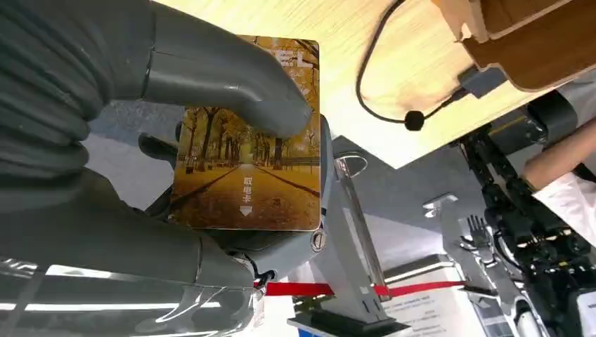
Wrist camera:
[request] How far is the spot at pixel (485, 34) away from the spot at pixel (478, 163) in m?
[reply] 2.03 meters
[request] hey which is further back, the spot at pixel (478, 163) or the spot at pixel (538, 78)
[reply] the spot at pixel (478, 163)
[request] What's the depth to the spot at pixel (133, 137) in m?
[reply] 1.50 meters
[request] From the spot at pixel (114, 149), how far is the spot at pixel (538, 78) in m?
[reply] 1.75 meters
